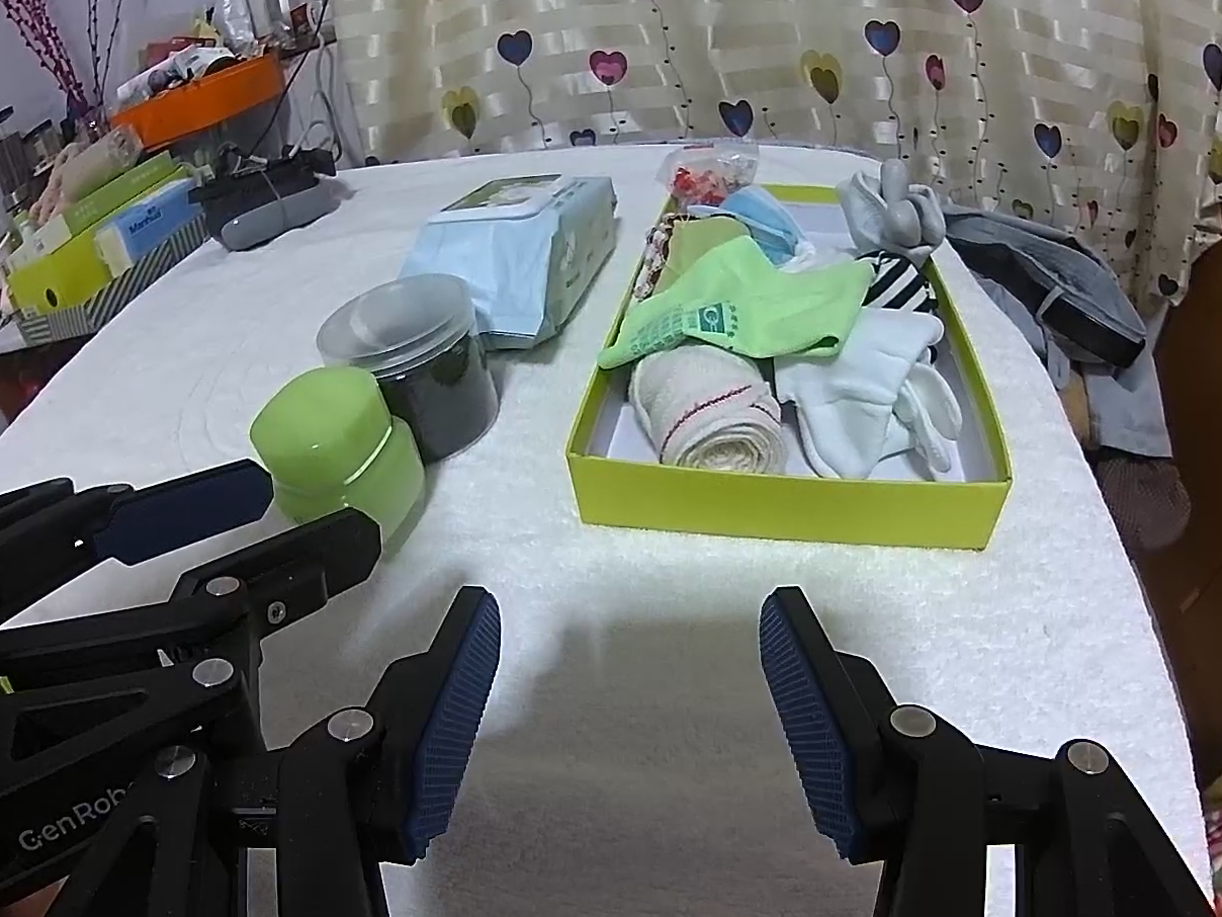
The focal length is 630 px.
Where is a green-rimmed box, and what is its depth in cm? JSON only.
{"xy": [636, 494], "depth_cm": 21.0}
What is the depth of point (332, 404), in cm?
20.2
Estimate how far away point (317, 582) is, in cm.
12.2
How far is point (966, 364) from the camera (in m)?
0.232
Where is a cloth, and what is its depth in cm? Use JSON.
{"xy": [704, 403], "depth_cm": 19.6}
